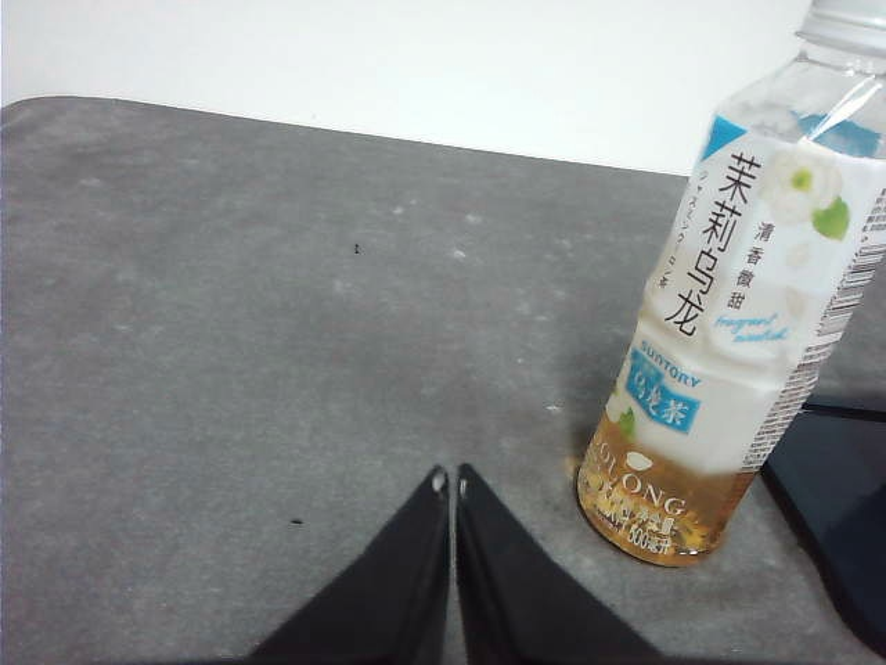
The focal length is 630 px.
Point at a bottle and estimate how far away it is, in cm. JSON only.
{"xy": [777, 243], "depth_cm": 17.9}
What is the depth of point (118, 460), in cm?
26.8
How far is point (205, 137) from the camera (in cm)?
61.5
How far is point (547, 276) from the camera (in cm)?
46.8
